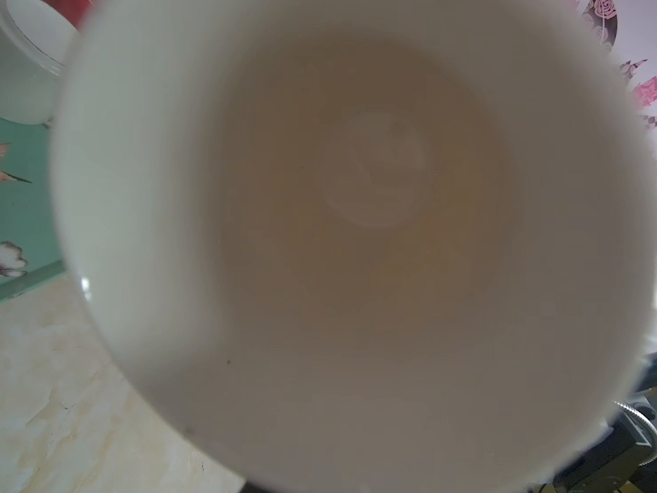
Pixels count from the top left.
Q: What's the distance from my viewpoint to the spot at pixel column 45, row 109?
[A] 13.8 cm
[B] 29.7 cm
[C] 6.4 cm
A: [B] 29.7 cm
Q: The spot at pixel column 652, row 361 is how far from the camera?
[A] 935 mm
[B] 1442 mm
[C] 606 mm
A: [C] 606 mm
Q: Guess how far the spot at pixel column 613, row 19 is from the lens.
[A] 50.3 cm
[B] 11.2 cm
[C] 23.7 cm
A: [A] 50.3 cm
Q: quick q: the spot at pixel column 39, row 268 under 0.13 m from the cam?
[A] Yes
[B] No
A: [B] No
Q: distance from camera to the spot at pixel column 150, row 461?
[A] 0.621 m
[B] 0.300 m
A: [B] 0.300 m
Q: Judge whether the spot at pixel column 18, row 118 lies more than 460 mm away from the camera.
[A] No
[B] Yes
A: [A] No
